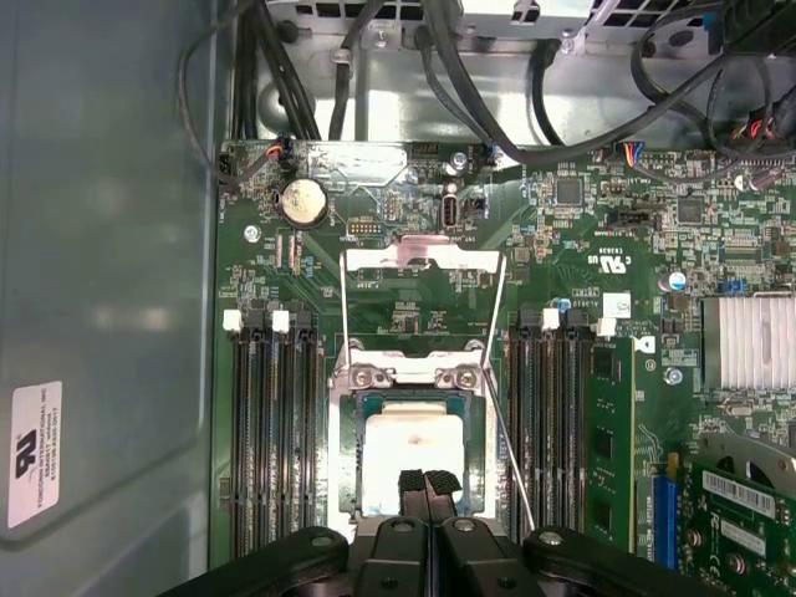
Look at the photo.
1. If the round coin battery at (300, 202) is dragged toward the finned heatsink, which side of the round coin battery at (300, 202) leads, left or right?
right
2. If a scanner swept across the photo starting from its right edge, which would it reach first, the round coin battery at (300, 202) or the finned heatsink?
the finned heatsink
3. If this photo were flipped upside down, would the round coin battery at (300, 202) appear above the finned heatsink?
no
